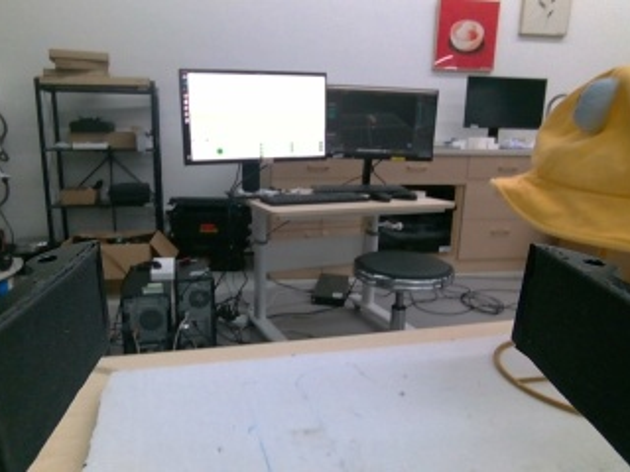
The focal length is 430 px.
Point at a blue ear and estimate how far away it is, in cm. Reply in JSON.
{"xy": [593, 103], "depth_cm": 34.8}
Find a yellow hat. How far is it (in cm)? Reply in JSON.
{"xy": [599, 191], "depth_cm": 34.1}
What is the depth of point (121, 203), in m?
2.848
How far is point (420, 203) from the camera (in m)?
1.693
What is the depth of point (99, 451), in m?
0.317
